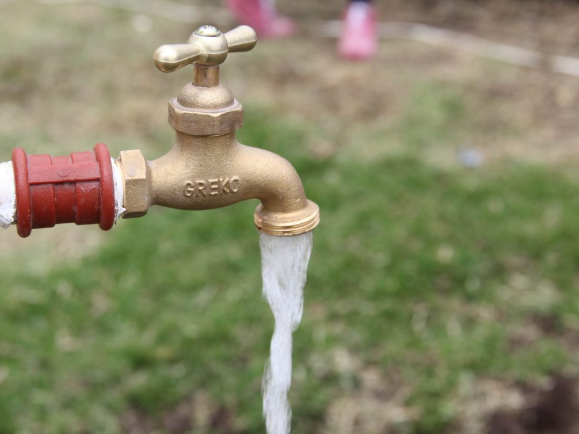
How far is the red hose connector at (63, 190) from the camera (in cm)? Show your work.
Edges: (15, 188), (113, 188)
True size: about 3.7 cm
Size in pixels = 113 - 15 = 98 px
Focal length: about 1100 px
Depth = focal length * true size / size in pixels = 1100 * 3.7 / 98 = 41.5 cm
